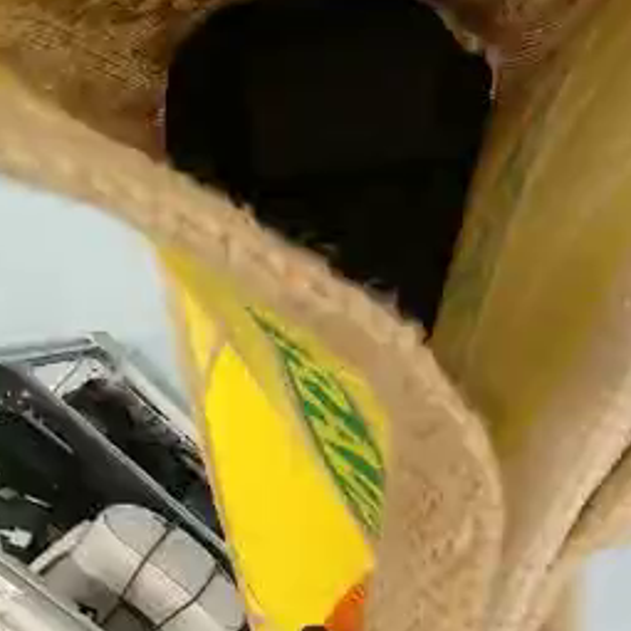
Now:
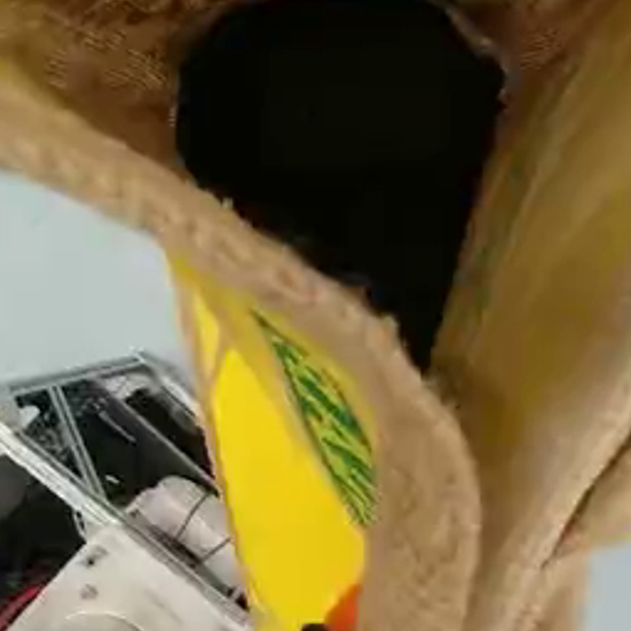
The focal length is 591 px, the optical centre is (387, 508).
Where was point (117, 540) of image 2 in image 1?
[15, 619]
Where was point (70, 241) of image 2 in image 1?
[9, 187]
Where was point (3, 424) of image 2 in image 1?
out of view
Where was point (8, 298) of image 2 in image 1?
out of view
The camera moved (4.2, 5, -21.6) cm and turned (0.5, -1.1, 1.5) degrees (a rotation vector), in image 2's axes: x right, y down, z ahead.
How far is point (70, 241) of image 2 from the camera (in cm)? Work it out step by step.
Same point in image 1: (9, 187)
Lens distortion: small
Without the rotation = (9, 187) rotated by (-0.5, 1.1, -1.5) degrees = (18, 207)
Shift in x = 18 - 70 = -52 px
Pixels from centre = 18 - 387 = -369 px
Depth = (focal length * move right - pixels from centre * move ahead) / shift = (591 * 4.2 - (-369) * (-21.6)) / (-52) = (2482.2 - 7970.4) / (-52) = -5488.2 / (-52) = 105.5 cm
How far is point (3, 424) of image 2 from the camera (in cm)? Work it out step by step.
Same point in image 1: out of view, so can't triangulate
Depth by eye ≈ 55.8 cm
